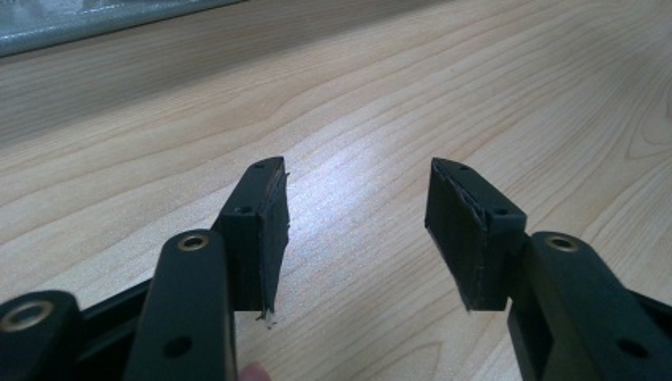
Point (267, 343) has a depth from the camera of 11.7cm.
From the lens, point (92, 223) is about 12.3cm away.
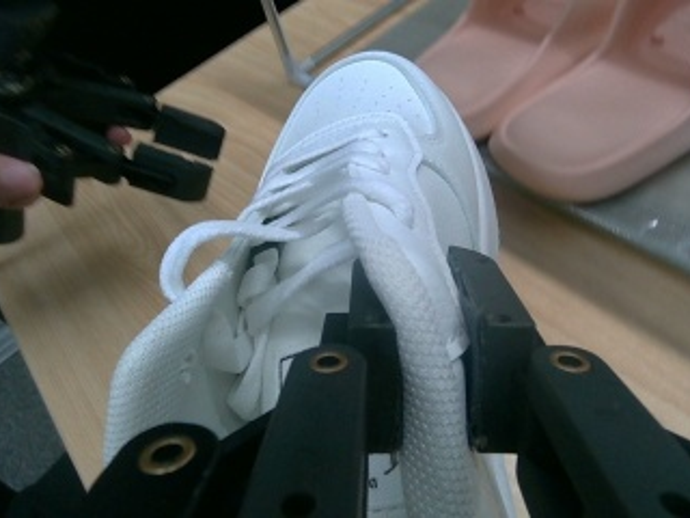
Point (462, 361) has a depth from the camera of 8.1cm.
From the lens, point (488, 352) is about 7.5cm away.
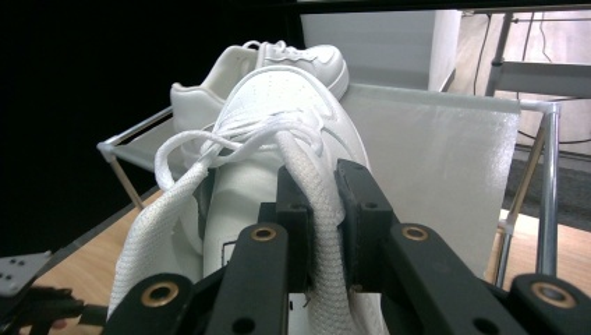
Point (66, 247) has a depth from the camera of 122.7cm.
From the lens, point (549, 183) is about 23.5cm away.
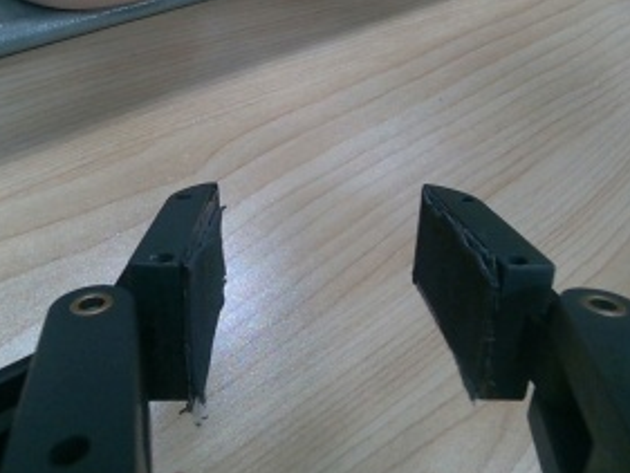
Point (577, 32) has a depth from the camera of 28.3cm.
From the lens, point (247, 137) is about 18.2cm away.
